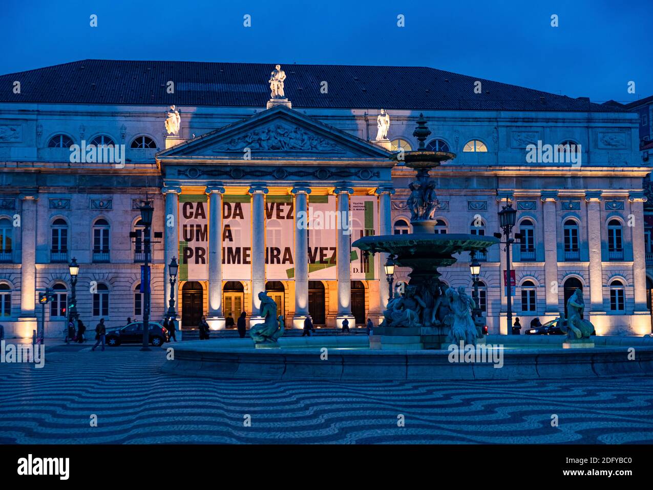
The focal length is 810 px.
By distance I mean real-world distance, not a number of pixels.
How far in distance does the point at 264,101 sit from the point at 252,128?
693 cm

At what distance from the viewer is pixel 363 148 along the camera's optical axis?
5272 centimetres

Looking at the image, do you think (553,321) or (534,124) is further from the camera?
(534,124)

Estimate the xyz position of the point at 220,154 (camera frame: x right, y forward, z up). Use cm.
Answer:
(-673, 5177, 577)

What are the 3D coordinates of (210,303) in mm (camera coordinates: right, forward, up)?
(-7194, 50422, -3613)

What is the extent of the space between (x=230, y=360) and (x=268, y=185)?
33.7 metres

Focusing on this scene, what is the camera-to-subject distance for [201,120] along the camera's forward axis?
57.1 meters

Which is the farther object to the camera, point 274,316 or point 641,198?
point 641,198

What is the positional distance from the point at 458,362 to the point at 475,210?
4108 centimetres

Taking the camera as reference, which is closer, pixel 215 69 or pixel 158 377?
pixel 158 377

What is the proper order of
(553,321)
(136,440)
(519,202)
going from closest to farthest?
(136,440), (553,321), (519,202)

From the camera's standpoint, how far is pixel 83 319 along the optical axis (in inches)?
2120

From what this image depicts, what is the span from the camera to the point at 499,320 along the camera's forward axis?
57090 mm

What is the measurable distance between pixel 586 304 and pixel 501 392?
148 feet

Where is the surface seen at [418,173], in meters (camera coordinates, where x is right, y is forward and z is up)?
(2.58, 22.82, 2.01)

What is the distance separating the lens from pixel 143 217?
33358 mm

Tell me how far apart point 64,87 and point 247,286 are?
19.7 m

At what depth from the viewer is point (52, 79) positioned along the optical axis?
58644 millimetres

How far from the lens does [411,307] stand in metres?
21.8

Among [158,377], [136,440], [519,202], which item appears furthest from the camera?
[519,202]

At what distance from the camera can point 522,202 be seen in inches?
2290

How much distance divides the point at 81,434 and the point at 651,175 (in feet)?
233

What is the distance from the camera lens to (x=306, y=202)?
173ft
